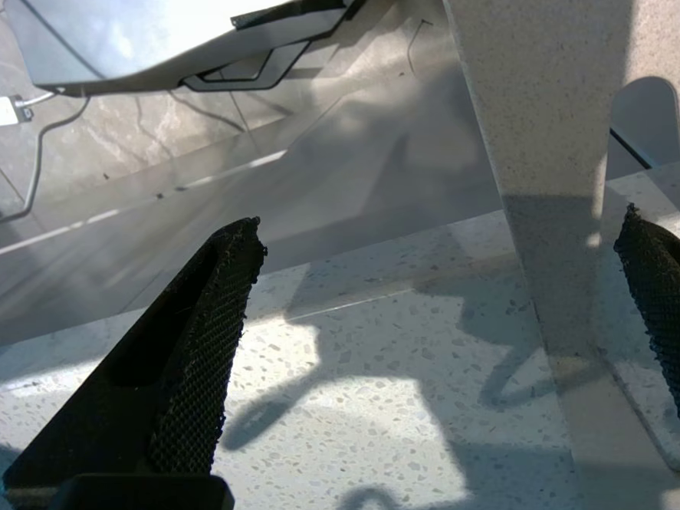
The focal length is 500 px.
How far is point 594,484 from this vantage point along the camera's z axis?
0.594 feet

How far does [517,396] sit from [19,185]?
1.276 meters

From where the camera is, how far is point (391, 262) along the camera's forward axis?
0.176 metres

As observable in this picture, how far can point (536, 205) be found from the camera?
0.132 m

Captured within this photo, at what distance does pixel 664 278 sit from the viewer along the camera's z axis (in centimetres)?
9.1

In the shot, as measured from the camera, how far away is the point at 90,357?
21.1 centimetres

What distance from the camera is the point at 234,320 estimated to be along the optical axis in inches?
4.25

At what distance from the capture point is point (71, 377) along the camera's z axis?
0.694 feet

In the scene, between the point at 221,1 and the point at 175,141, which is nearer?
the point at 221,1

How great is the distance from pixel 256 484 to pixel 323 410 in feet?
0.194

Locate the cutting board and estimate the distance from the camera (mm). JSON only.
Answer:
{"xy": [545, 113], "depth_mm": 120}

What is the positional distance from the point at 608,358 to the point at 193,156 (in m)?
0.890

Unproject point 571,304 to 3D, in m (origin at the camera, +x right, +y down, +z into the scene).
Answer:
(0.071, 0.015, 0.145)

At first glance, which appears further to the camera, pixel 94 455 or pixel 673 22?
pixel 673 22

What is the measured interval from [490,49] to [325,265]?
108mm

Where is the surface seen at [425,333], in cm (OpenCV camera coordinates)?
(2.9, 2.7, 16.6)

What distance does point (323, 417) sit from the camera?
7.69 inches

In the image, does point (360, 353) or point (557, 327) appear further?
point (360, 353)
